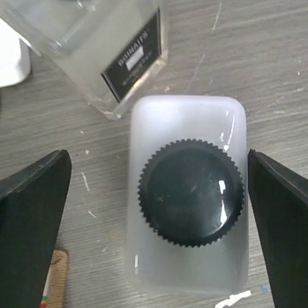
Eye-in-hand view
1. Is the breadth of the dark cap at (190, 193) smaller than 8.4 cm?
yes
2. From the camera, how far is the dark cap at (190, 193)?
11.2 cm.
